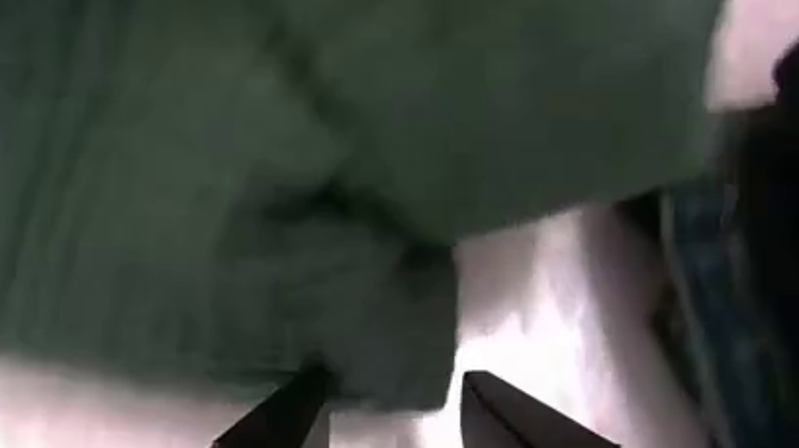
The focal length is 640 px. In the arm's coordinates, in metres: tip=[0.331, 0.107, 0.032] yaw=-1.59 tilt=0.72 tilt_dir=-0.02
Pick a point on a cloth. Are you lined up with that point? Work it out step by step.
Cloth: pixel (130, 155)
Spot straight below the gripper: (378, 427)
Offset right in the image ≈ -0.054 m
Offset up in the image ≈ 0.054 m
Image right, in the arm's axes = (cos(yaw), sin(yaw)) = (cos(-1.59), sin(-1.59)) = (-0.019, -1.000)
Image up, in the arm's axes = (-sin(yaw), cos(yaw)) = (1.000, -0.019)
Move = offset right × image right + offset up × image up = -0.054 × (-0.019, -1.000) + 0.054 × (1.000, -0.019) = (0.055, 0.053) m
Goal = tip + move = (0.331, 0.107) + (0.055, 0.053) = (0.386, 0.160) m
Length of the move = √(0.055² + 0.053²) = 0.076 m
Lined up (within 0.02 m)? 0.076 ≥ 0.02, so no
